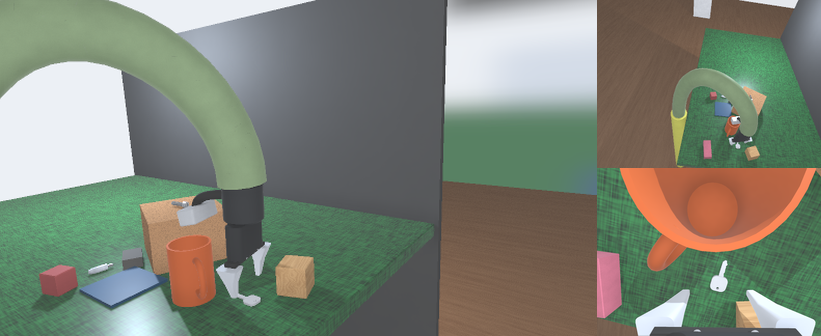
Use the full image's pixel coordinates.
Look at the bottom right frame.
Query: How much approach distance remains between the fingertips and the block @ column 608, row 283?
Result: 0.5 inches.
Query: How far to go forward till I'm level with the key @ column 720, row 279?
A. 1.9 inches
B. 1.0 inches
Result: B. 1.0 inches
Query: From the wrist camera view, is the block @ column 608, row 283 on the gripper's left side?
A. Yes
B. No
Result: A. Yes
